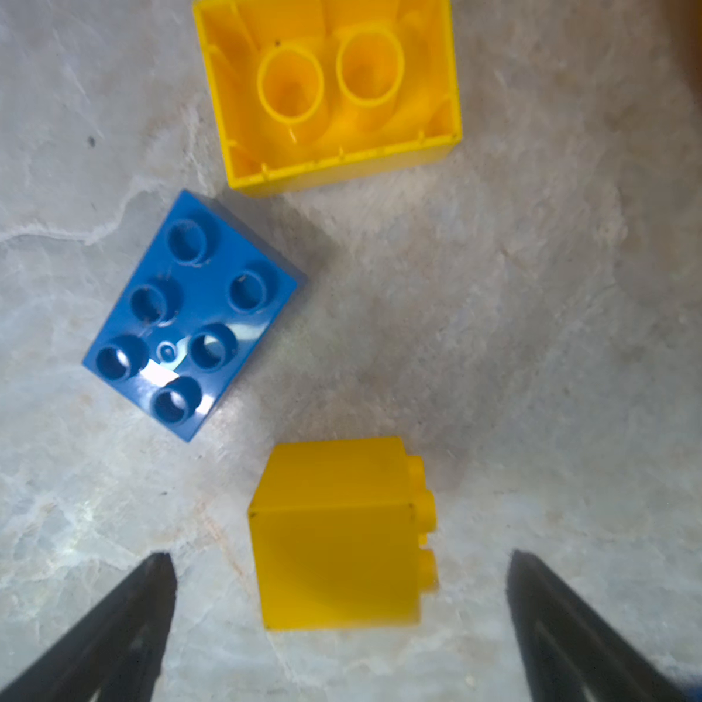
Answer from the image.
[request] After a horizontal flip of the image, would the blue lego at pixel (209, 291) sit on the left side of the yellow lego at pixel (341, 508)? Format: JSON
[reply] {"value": "no"}
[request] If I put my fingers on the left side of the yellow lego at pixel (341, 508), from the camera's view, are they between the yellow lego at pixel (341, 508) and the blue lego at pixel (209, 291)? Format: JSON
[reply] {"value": "yes"}
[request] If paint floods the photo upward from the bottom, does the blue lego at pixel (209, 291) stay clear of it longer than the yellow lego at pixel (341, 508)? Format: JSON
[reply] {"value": "yes"}
